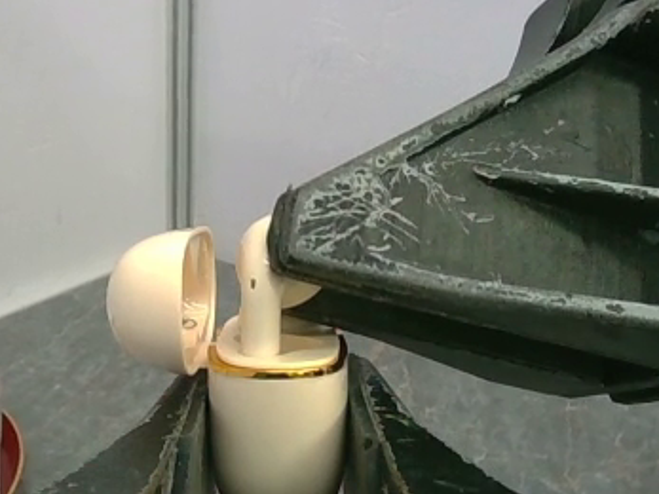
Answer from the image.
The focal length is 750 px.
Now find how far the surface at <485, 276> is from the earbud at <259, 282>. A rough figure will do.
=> 4 centimetres
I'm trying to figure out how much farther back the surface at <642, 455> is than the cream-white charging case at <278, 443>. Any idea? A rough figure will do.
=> 55 centimetres
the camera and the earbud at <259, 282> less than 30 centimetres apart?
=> yep
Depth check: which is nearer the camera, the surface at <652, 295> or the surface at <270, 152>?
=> the surface at <652, 295>
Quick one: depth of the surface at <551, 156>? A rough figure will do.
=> 13 centimetres
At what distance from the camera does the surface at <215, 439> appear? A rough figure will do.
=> 11 centimetres
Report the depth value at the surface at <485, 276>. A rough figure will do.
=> 12 centimetres
